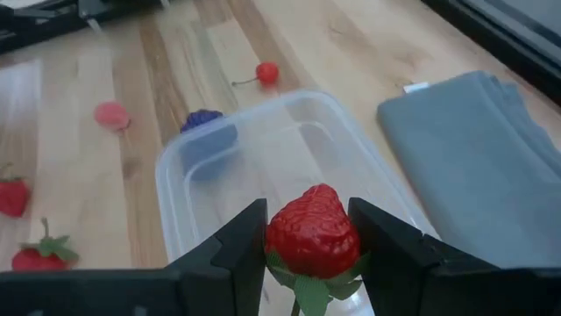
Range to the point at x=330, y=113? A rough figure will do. About 0.18 metres.
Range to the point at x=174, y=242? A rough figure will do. About 0.15 metres.
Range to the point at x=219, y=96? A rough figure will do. About 0.32 metres.
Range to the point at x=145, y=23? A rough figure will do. About 0.41 metres.
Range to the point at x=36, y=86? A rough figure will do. About 0.36 metres.
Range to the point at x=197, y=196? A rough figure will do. About 0.25 metres.
